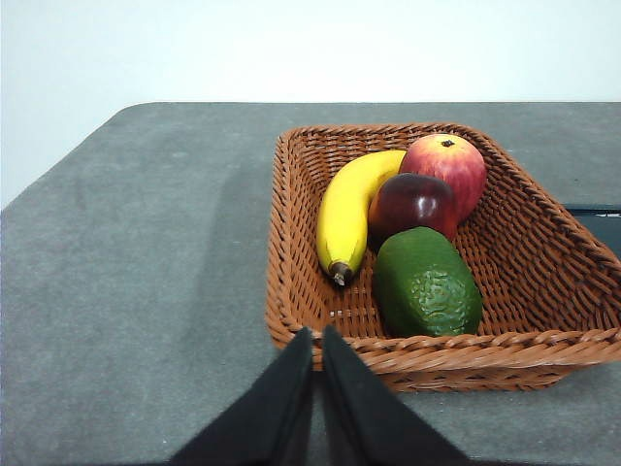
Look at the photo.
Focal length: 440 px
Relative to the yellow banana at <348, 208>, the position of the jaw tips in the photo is lower.
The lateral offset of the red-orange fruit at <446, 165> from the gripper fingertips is 9.7 centimeters to the right.
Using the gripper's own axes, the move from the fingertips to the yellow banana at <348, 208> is 2.2 centimeters to the right, 2.5 centimeters down and 20.5 centimeters forward.
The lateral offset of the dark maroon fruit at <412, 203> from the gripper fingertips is 6.4 centimeters to the right.
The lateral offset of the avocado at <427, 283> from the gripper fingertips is 5.8 centimeters to the right.
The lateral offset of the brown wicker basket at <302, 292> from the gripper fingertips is 1.0 centimeters to the left.
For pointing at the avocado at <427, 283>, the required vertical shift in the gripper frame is down.
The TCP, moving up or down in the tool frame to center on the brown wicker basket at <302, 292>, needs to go 4.9 centimeters down.
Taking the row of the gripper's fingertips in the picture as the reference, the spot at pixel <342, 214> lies above it.
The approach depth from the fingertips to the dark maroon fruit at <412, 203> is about 18.4 centimeters.
